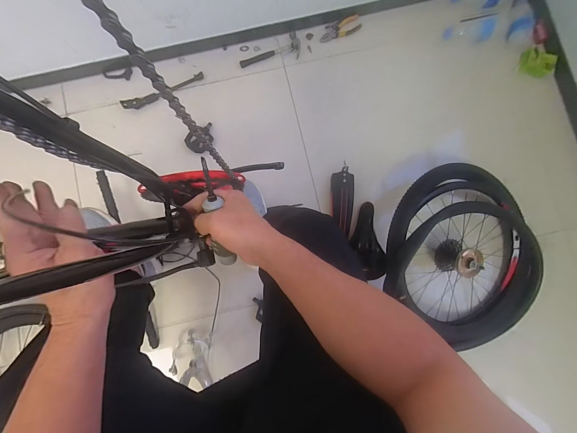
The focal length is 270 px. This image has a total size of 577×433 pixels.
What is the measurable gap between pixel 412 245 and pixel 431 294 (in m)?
0.241

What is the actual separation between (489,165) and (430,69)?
41.0 centimetres

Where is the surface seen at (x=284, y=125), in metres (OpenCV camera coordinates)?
(-0.013, -0.307, 0.904)

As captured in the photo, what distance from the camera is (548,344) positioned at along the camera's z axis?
0.977 metres

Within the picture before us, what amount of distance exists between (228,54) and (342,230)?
73.2 centimetres

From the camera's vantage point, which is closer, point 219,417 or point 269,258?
point 269,258

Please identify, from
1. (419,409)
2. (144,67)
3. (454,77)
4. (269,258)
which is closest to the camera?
(144,67)

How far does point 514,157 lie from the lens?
2.873 feet

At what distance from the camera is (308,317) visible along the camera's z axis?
0.314 meters

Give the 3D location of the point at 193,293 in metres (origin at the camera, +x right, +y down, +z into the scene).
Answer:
(-0.318, 0.257, 0.892)

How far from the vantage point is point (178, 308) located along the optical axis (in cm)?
88.5

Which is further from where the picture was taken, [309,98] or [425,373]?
[309,98]

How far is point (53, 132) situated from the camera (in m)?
0.206

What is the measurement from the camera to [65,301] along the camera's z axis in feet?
0.859

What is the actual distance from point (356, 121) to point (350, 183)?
21.4 cm

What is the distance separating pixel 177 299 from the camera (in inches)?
35.09

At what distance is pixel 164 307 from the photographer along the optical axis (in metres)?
0.886

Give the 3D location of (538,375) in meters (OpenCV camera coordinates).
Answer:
(0.932, 0.593, 0.994)

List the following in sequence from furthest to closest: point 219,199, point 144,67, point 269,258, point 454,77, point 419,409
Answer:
point 454,77 → point 219,199 → point 269,258 → point 419,409 → point 144,67

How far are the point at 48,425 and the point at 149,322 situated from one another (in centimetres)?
65.1

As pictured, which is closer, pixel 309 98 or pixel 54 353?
pixel 54 353

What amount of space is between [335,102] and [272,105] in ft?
0.713

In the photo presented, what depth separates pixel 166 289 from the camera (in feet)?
2.939
